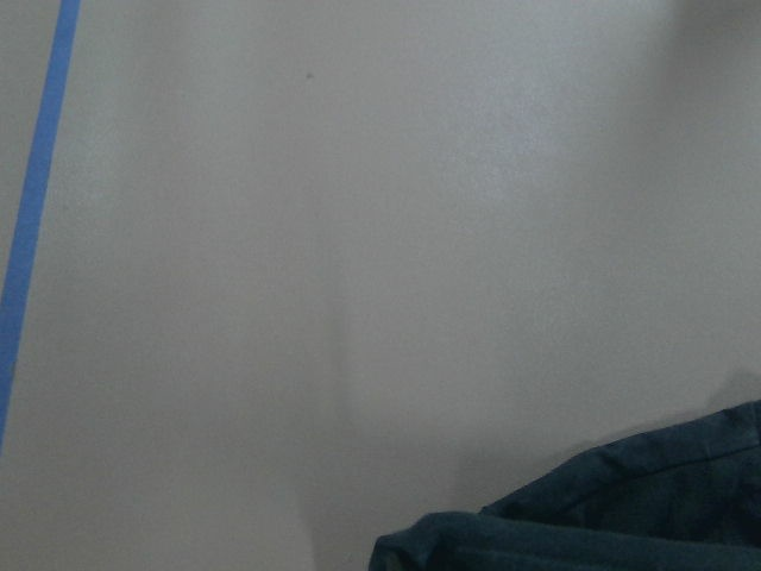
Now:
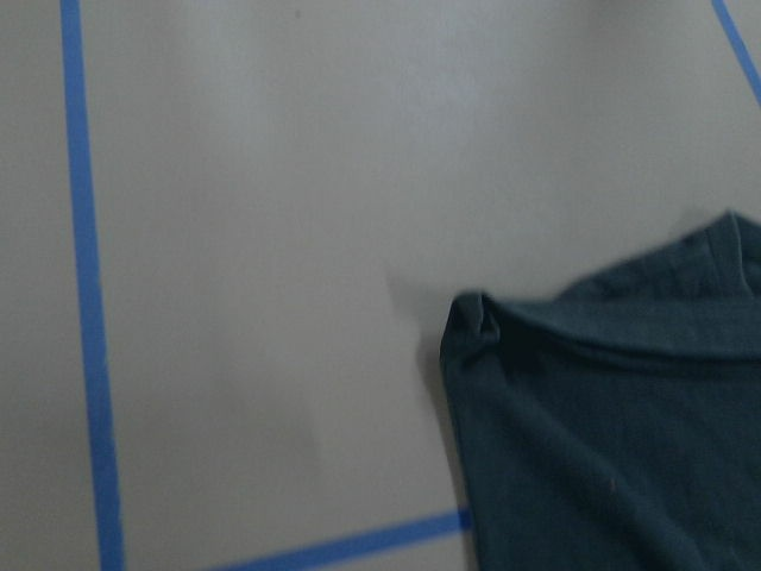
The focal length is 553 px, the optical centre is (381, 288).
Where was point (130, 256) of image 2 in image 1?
[47, 381]
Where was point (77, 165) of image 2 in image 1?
[18, 264]
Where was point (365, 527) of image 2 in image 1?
out of view
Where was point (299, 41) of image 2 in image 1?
[302, 146]
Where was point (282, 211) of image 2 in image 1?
[236, 349]
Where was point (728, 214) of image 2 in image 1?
out of view
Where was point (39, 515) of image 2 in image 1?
out of view
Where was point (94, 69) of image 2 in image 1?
[66, 154]
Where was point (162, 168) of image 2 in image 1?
[110, 278]
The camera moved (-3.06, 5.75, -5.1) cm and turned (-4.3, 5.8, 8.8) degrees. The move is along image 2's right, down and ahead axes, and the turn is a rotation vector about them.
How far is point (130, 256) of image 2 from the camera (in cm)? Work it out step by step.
Match in image 1: (47, 381)
Lens distortion: small
Without the rotation = (47, 381) rotated by (4.3, -5.8, -8.8) degrees = (-13, 401)
Parallax in y = 401 - 256 = 145 px
Pixels from centre = 401 - 288 = 113 px
Depth = (focal length · move down - pixels from centre · move ahead) / parallax = (553 · 5.75 - 113 · (-5.1)) / 145 = (3179.75 - (-576.3)) / 145 = 3756.05 / 145 = 25.9 cm
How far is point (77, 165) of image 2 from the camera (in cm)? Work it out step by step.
Match in image 1: (18, 264)
Lens distortion: small
Without the rotation = (18, 264) rotated by (4.3, -5.8, -8.8) degrees = (-72, 284)
Parallax in x = -72 - 77 = -149 px
Pixels from centre = -72 - 381 = -453 px
Depth = (focal length · move right - pixels from centre · move ahead) / parallax = (553 · (-3.06) - (-453) · (-5.1)) / (-149) = (-1692.18 - 2310.3) / (-149) = -4002.48 / (-149) = 26.9 cm
